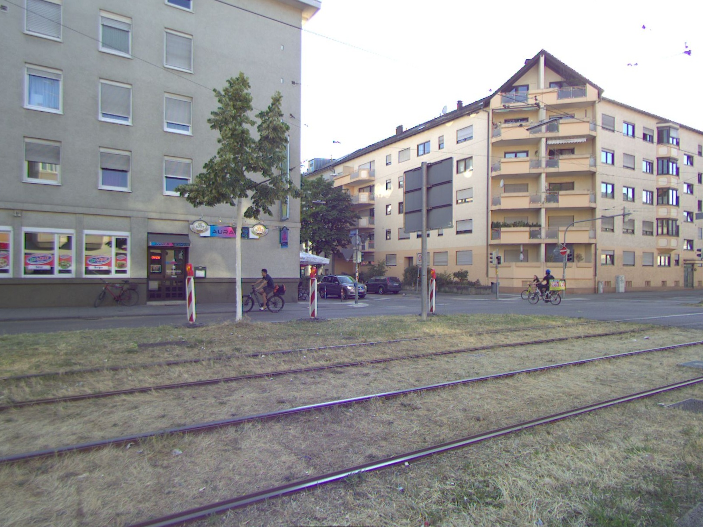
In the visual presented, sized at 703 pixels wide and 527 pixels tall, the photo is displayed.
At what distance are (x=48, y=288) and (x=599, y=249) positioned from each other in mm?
39137

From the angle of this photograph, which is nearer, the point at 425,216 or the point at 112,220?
the point at 425,216

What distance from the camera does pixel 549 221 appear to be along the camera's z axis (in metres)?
37.7

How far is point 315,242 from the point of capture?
47798 mm

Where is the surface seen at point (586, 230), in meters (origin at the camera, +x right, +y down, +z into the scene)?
(18.68, -2.53, 35.17)

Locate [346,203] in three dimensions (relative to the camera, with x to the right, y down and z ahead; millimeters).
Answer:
(-580, -6472, 48665)

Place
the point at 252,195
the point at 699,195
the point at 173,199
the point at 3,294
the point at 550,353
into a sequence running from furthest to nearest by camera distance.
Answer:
the point at 699,195, the point at 173,199, the point at 3,294, the point at 252,195, the point at 550,353

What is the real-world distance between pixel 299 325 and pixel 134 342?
3.72m

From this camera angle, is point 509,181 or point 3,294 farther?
point 509,181

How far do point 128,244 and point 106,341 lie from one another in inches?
458

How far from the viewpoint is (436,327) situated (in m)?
10.3

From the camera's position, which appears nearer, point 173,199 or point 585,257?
point 173,199

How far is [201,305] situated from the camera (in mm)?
17678

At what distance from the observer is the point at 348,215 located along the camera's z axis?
48103 mm

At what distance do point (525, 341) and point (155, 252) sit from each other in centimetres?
1900

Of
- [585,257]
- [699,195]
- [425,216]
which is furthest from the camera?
[699,195]

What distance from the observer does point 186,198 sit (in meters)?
9.05

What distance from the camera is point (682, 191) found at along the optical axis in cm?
4525

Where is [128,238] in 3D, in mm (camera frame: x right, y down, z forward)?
(-9435, -1010, 17937)

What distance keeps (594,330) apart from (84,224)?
59.2 ft

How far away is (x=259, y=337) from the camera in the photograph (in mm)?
8508

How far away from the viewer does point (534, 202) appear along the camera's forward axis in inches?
1411

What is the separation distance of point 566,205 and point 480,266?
840cm
